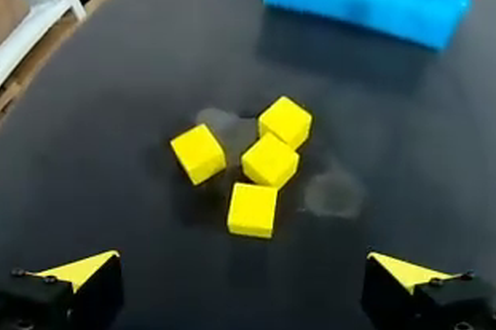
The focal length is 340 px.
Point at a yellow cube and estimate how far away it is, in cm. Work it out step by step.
Pixel: (200, 153)
Edges: (186, 132), (213, 174)
Span in pixels = sqrt((213 - 186)^2 + (174 - 132)^2) = 50 px
Real span: about 3.8 cm
Depth = focal length * real span / span in pixels = 340 * 3.8 / 50 = 25.8 cm
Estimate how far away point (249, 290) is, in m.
0.220
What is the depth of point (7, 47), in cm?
122.4
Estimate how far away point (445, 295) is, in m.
0.065
